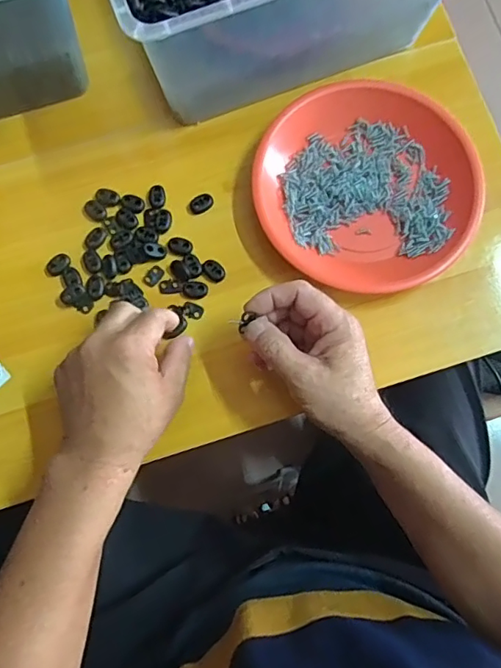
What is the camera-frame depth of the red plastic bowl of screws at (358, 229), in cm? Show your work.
Edges: (251, 186), (485, 186)
True size across the line of sight: about 20.5 cm
Size in the image = 485 - 251 = 234 px
Focal length: about 520 px
Depth = focal length * true size / size in the image = 520 * 20.5 / 234 = 45.6 cm
